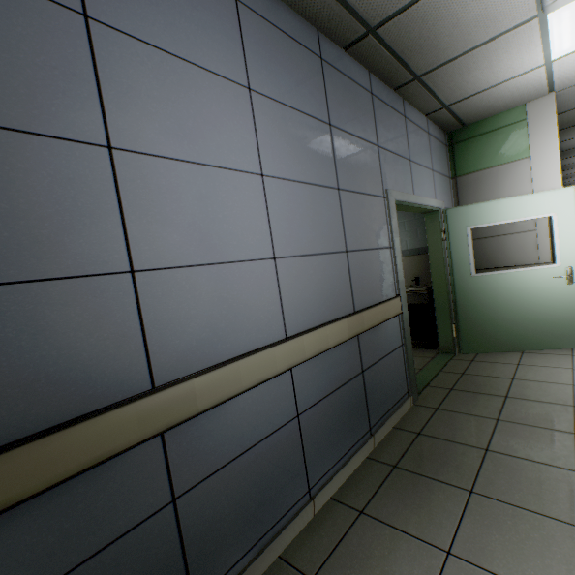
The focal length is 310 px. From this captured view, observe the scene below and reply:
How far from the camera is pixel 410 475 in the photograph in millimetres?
2126

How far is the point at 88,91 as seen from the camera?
1.19 m

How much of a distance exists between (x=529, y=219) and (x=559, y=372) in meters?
1.89

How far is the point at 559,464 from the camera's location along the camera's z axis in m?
2.02

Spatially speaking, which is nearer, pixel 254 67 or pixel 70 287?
pixel 70 287

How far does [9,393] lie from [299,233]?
157 cm

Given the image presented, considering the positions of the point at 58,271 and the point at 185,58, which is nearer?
the point at 58,271

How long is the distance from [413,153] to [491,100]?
131 centimetres

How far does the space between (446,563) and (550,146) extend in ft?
15.9

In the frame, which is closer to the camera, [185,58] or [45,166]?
[45,166]

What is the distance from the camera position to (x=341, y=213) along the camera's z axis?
242cm

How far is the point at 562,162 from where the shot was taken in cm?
788

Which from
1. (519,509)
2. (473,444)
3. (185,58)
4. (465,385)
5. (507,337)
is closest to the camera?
(185,58)

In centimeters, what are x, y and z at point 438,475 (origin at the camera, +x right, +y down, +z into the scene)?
(104, 129, 208)

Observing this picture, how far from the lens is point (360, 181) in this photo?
268 centimetres

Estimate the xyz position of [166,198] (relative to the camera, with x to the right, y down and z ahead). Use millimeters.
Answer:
(-531, -390, 1384)

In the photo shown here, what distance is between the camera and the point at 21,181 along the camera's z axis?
1027 millimetres

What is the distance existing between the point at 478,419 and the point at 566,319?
236 cm

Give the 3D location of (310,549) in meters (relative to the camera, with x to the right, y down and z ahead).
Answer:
(0.13, 1.45, 1.69)

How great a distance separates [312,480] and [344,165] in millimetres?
2305

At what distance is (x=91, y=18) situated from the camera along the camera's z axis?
1217 mm

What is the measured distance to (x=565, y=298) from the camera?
3873 mm

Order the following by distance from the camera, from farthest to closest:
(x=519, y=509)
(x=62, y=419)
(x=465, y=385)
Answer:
(x=465, y=385) > (x=519, y=509) > (x=62, y=419)
